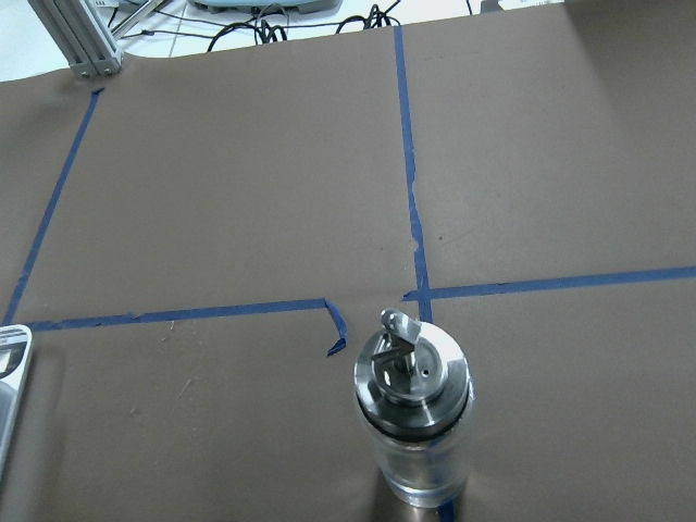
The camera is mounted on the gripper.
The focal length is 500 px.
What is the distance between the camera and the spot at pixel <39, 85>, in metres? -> 0.689 m.
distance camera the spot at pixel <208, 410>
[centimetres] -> 40.0 cm.
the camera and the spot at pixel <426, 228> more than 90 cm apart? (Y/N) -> N.
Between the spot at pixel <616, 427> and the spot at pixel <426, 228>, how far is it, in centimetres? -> 22.0 cm.
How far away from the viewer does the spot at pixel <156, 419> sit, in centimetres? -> 40.1 cm.
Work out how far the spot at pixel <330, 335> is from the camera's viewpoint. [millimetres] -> 422 mm.
